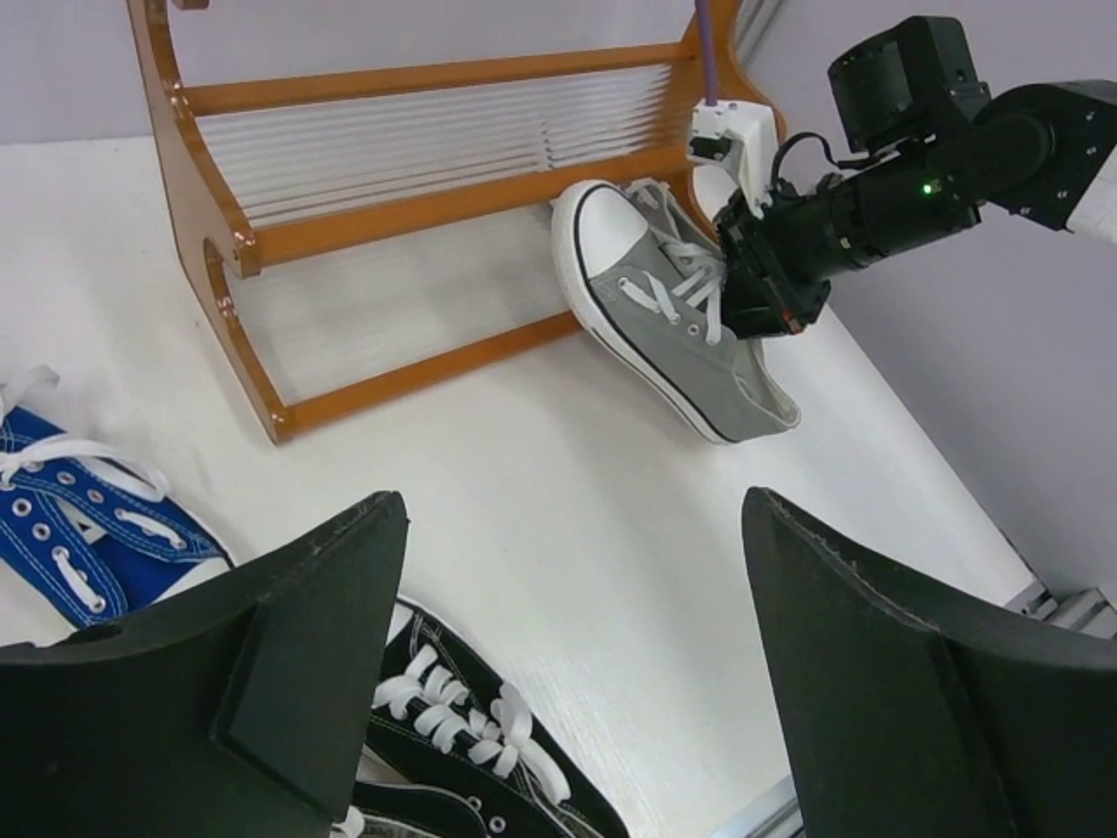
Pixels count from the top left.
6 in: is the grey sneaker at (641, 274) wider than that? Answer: No
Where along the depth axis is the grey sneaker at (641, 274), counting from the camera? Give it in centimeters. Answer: 50.5 cm
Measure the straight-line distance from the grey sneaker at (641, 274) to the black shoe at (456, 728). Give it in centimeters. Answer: 32.8 cm
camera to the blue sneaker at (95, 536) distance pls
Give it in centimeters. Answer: 38.2 cm
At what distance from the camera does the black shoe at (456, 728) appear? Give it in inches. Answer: 14.6 in
